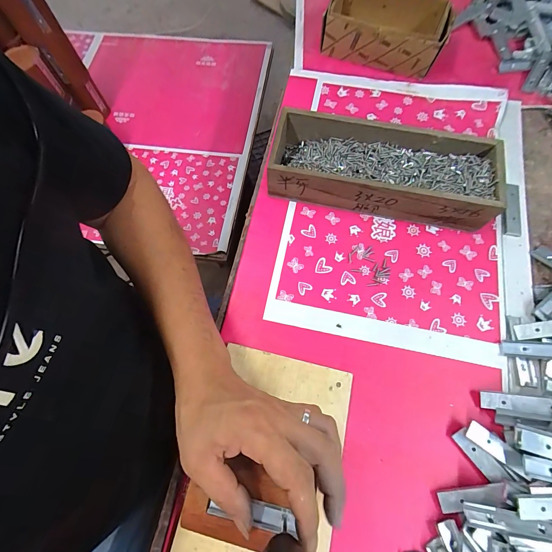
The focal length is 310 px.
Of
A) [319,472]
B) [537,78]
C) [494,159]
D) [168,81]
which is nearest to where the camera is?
[319,472]

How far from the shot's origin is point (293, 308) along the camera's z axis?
0.379 m

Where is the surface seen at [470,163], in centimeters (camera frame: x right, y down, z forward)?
(24.4, -14.0, 39.3)

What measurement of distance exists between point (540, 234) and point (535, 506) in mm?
321

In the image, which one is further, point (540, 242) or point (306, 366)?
point (540, 242)

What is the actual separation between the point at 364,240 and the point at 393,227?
4.5 centimetres

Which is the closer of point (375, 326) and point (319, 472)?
point (319, 472)

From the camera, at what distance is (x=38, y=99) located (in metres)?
0.221

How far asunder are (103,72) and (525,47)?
3.804ft

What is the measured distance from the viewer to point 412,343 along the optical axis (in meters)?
0.364

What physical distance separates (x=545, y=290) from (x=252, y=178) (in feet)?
2.875

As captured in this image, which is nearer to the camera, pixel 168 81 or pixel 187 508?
pixel 187 508

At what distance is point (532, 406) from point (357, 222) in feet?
0.899

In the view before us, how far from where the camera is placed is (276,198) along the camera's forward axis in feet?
1.421

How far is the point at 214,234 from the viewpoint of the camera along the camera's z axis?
2.275 feet

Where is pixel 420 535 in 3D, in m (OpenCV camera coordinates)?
(0.139, 0.251, 0.297)

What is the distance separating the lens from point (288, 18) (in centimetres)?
183.1

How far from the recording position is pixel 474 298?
38.6 cm

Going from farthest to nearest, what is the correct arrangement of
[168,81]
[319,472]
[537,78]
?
[168,81], [537,78], [319,472]

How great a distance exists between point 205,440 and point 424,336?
27.4 cm

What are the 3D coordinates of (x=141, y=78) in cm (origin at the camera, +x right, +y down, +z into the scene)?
(-43.8, -64.1, 100.2)

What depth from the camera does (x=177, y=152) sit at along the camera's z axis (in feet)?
2.603

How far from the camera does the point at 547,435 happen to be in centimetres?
28.8
